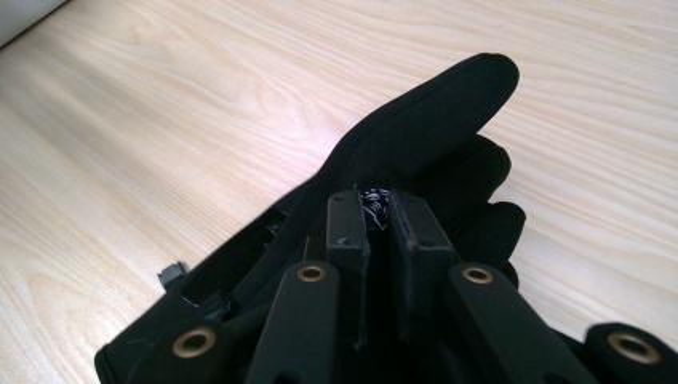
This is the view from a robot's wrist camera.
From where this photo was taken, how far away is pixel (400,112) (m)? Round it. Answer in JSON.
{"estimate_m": 0.11}

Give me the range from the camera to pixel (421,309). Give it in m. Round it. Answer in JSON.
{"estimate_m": 0.07}

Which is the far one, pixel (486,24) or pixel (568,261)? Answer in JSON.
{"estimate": "pixel (486,24)"}

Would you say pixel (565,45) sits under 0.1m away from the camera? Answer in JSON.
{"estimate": false}

